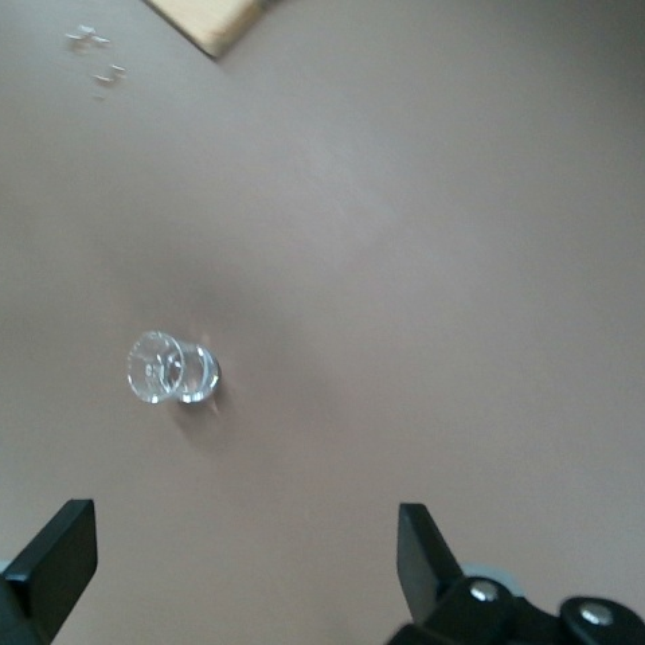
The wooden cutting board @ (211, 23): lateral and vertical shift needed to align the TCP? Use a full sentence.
For the TCP to aim directly at the wooden cutting board, the required in-plane correction is 5.1 cm to the left and 28.9 cm up.
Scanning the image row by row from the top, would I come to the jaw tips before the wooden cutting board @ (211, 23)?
No.
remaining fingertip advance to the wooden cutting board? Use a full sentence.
The forward offset of the wooden cutting board from the gripper's fingertips along the gripper's axis is 32.6 cm.
